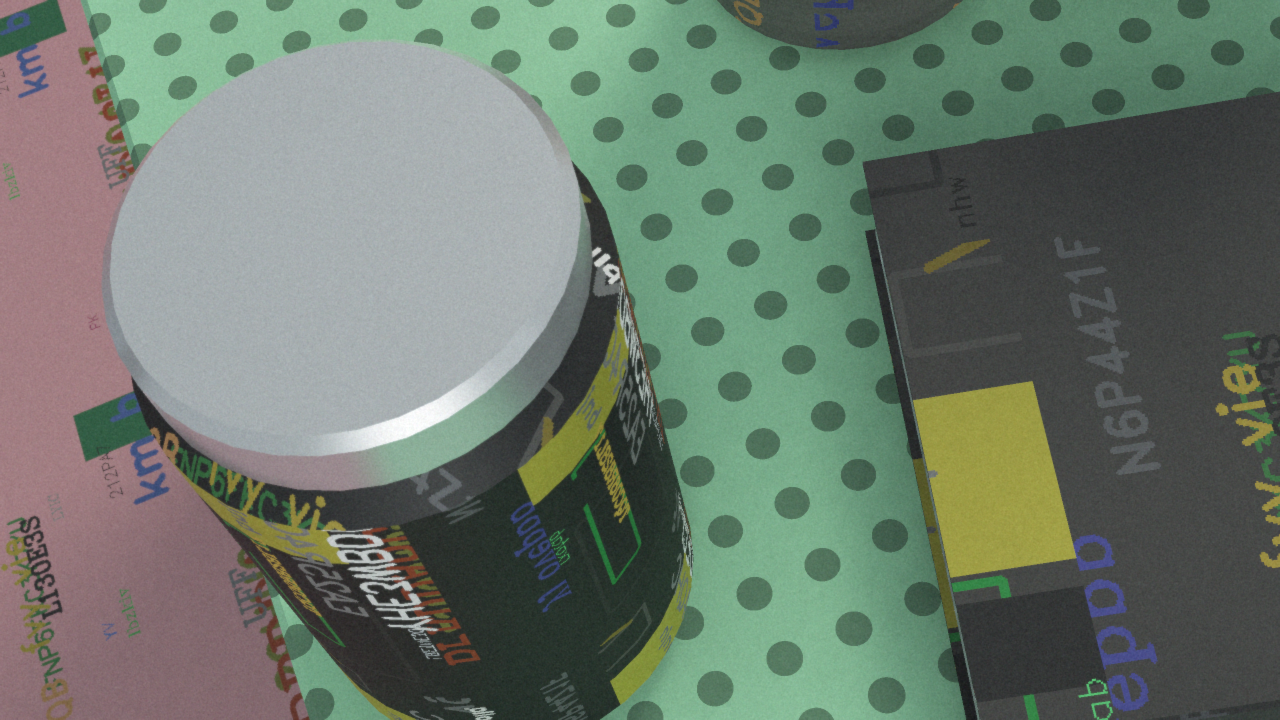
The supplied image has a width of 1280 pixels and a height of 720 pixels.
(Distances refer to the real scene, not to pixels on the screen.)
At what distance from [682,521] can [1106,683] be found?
0.266ft

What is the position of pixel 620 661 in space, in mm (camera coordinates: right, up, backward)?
(-4, -55, -336)

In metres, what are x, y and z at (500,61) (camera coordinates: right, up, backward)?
(-0.033, 0.070, -0.436)

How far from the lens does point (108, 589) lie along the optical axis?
121.2 centimetres

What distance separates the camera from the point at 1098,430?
1.122ft

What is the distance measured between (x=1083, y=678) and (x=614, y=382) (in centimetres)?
10.6

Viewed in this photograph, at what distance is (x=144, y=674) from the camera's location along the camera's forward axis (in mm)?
1180

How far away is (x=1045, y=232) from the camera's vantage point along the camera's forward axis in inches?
14.31

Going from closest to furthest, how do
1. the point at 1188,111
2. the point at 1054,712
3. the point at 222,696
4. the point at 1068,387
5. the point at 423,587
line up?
the point at 423,587 < the point at 1054,712 < the point at 1068,387 < the point at 1188,111 < the point at 222,696

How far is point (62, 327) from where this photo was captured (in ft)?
4.313

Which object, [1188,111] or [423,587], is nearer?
[423,587]

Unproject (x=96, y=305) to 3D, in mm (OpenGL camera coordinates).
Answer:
(-387, 39, -1320)

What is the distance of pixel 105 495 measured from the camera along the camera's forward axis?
1.245m

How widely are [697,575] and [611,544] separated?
2.77 inches

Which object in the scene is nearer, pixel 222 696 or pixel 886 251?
pixel 886 251

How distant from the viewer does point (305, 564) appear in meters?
0.273

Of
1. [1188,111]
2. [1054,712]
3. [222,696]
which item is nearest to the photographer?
[1054,712]

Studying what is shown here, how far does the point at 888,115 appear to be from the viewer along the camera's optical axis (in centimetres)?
41.4

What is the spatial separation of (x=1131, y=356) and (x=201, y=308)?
17.9 cm

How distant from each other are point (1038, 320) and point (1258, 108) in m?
0.066

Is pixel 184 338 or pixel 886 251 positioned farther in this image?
pixel 886 251

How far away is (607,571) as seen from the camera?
30.5 centimetres

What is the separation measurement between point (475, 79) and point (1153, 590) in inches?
5.98
